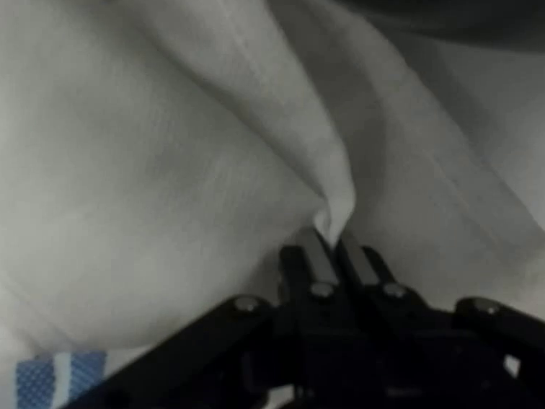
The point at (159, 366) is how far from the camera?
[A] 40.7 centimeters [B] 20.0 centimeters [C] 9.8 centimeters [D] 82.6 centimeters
C
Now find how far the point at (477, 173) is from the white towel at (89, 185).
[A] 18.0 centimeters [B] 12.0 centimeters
B
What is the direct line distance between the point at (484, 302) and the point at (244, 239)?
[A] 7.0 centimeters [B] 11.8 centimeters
A
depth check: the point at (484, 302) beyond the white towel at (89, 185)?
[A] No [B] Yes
A
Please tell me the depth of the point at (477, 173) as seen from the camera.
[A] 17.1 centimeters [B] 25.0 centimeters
A
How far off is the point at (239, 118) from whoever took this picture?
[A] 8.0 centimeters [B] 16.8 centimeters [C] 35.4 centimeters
B
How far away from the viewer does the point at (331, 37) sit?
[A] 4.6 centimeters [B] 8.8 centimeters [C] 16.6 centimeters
C
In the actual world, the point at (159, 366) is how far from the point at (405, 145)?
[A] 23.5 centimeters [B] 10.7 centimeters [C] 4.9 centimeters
B
